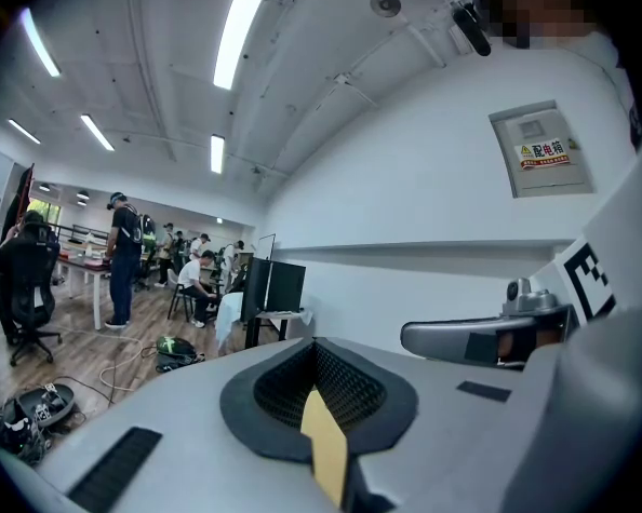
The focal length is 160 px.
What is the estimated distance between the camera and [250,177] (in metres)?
3.808

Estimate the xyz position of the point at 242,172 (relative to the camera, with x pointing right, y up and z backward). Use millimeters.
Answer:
(-1933, 2119, -3552)

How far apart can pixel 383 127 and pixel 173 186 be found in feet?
16.112

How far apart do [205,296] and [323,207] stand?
2.202m

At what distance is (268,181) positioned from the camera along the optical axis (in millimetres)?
3666

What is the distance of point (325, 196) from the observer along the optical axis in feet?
6.193

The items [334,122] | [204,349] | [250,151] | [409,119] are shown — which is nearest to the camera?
[409,119]

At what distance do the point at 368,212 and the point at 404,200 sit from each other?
32.7 centimetres

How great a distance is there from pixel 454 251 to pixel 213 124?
12.710 ft

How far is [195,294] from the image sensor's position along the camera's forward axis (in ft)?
6.866

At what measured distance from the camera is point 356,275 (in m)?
1.444

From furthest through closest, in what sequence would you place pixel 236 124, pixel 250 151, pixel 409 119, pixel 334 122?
pixel 250 151, pixel 236 124, pixel 334 122, pixel 409 119

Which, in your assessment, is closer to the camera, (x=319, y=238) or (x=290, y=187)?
(x=319, y=238)

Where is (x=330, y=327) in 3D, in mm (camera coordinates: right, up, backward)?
(98, -725, -1582)

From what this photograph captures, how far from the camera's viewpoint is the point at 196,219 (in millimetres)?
3854

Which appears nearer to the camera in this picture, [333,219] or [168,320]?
[333,219]

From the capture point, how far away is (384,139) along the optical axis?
4.094 feet

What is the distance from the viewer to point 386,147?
3.996ft

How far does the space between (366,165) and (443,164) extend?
2.366ft

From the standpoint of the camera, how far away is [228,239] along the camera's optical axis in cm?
443.4

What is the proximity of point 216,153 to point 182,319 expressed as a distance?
287.5cm

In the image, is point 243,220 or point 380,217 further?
point 243,220

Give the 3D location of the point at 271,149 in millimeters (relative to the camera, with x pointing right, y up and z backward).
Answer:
(-925, 2072, -2737)
